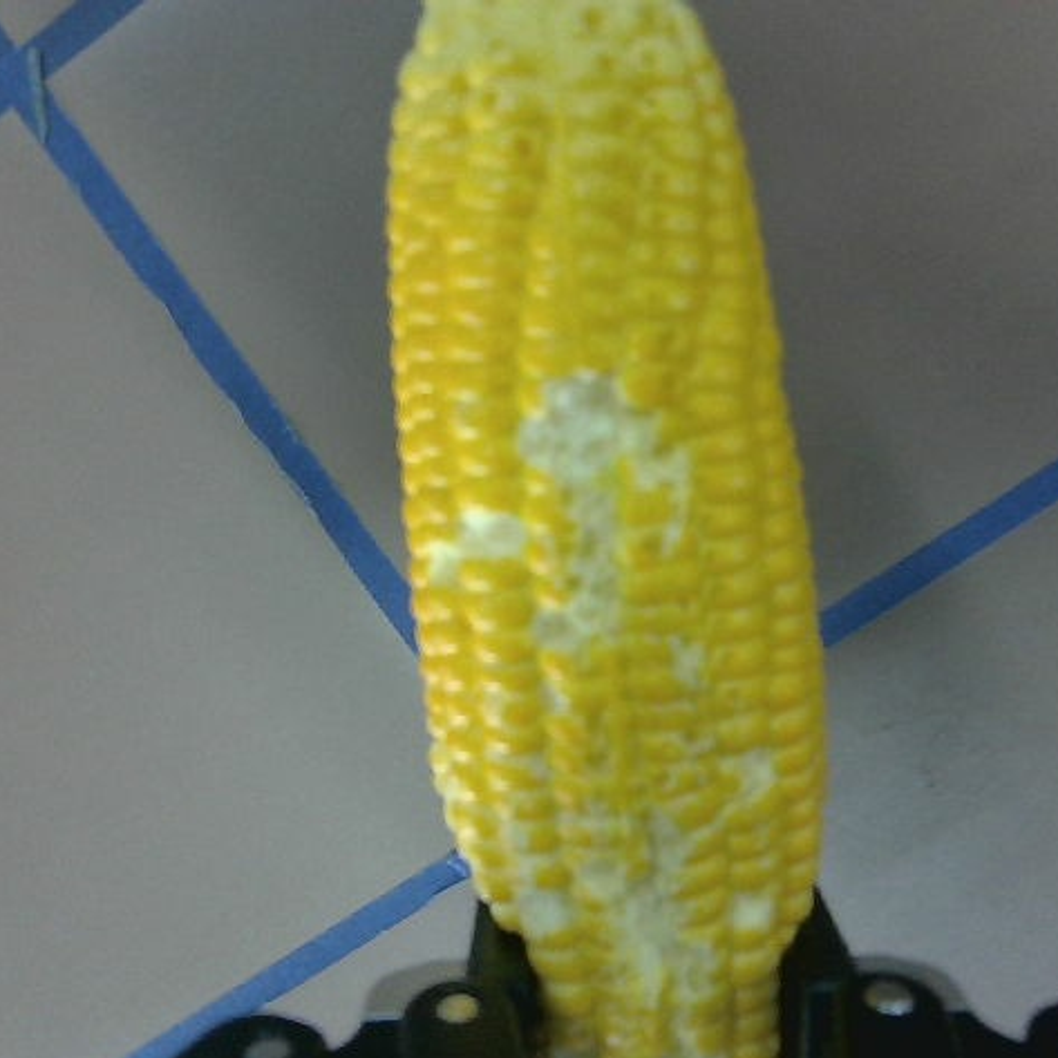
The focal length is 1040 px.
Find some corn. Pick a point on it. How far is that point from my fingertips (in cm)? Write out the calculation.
Where the fingertips would meet: pixel (641, 913), depth: about 16.0 cm
Corn: pixel (611, 571), depth: about 12.0 cm
Forward = object depth - fingertip depth = 12.0 - 16.0 = -4.0 cm
Right of the fingertips: about -0.7 cm
Down from the fingertips: about -5.4 cm
Straight-line distance = sqrt(forward^2 + right^2 + down^2) = sqrt((-4.0)^2 + (-0.7)^2 + (-5.4)^2) = 6.8 cm
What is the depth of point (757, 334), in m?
0.125
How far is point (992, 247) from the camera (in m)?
0.242
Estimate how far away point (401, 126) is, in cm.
12.7
